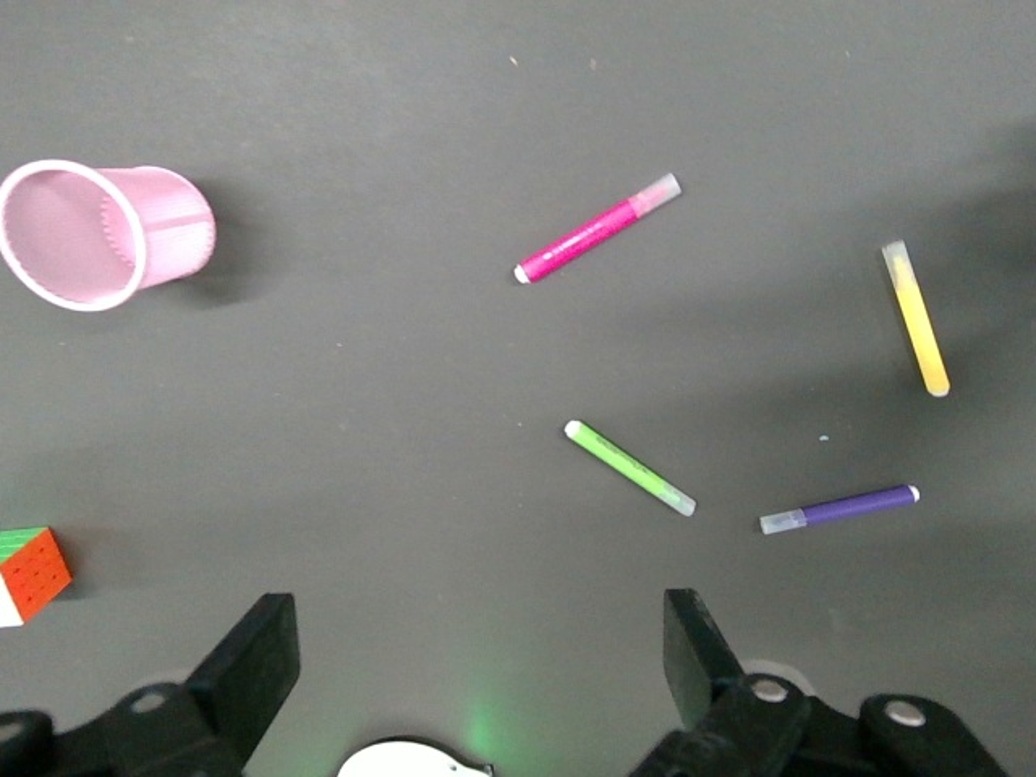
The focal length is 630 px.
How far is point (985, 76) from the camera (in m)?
0.43
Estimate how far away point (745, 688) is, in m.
0.11
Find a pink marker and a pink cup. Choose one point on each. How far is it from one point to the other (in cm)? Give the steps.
Pink marker: pixel (627, 211), depth ≈ 45.6 cm
Pink cup: pixel (91, 235), depth ≈ 45.2 cm
Difference across the image ≈ 39.0 cm
Depth difference = 45.6 - 45.2 = 0.4 cm
Straight-line distance = √(difference across the image² + depth difference²) = √(39.0² + 0.4²) = 39.0 cm
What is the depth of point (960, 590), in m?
0.57
